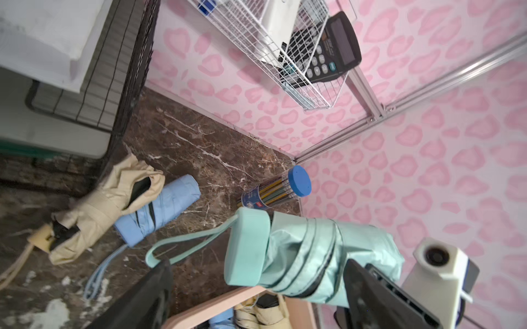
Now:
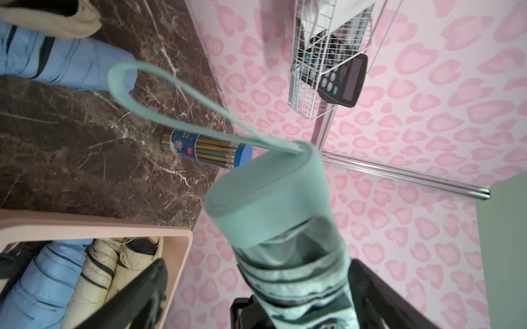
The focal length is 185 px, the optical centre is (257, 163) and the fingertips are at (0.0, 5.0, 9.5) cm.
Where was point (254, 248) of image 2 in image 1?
[263, 277]
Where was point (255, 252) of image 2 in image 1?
[266, 278]
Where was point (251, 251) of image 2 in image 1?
[264, 279]
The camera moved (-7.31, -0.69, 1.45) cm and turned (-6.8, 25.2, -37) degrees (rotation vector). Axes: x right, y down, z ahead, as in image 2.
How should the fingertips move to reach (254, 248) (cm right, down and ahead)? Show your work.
In image 1: (263, 277)
Lens distortion: small
With the camera's turn undone = (263, 277) rotated by (6.8, -25.2, 37) degrees = (111, 218)
Shift in x = 111 − 254 = -143 px
Pixels from centre = 111 − 257 = -146 px
Depth = (focal length × move right − pixels from centre × move ahead) / shift = (185 × (-7.31) − (-146) × 1.45) / (-143) = (-1352.35 − (-211.7)) / (-143) = -1140.65 / (-143) = 8.0 cm
Right of the camera ≈ -0.1 cm
Down from the camera ≈ 3.4 cm
From the fingertips = (right, down, depth) − fingertips = (-0.1, 3.4, 8.0) − (0.0, 5.0, 9.5) = (-0.1, -1.6, -1.5) cm
Between the fingers? no
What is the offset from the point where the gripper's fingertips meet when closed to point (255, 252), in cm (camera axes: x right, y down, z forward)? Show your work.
In image 1: (266, 278)
Lens distortion: small
With the camera's turn undone = (266, 278) rotated by (6.8, -25.2, 37) degrees = (114, 220)
Shift in x = 114 − 255 = -141 px
Pixels from centre = 114 − 257 = -143 px
Depth = (focal length × move right − pixels from centre × move ahead) / shift = (185 × (-7.31) − (-143) × 1.45) / (-141) = (-1352.35 − (-207.35)) / (-141) = -1145 / (-141) = 8.1 cm
Right of the camera ≈ -0.1 cm
Down from the camera ≈ 3.6 cm
From the fingertips = (right, down, depth) − fingertips = (-0.1, 3.6, 8.1) − (0.0, 5.0, 9.5) = (-0.1, -1.4, -1.4) cm
Between the fingers? no
